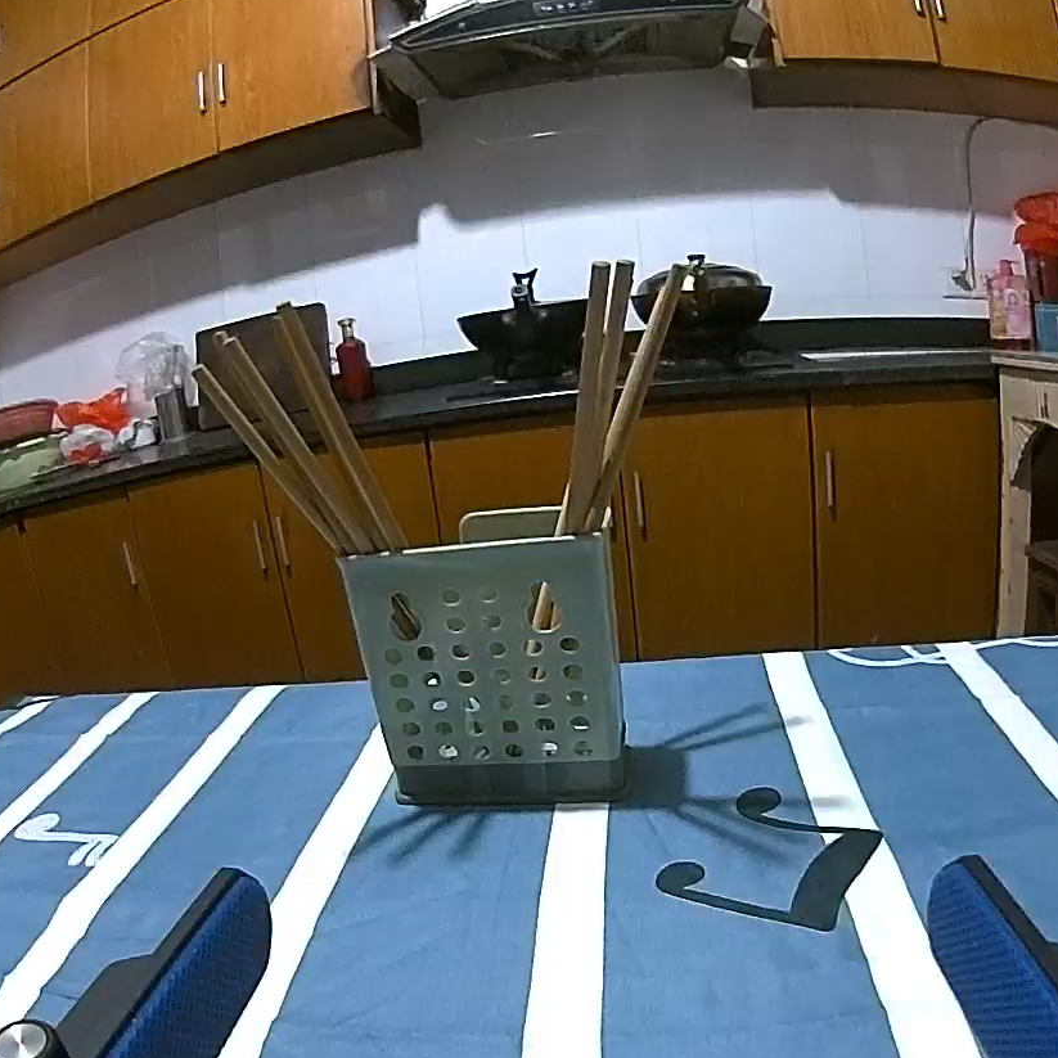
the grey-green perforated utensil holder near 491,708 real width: 5.2 in
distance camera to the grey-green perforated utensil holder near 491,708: 16.0 in
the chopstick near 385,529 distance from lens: 14.8 in
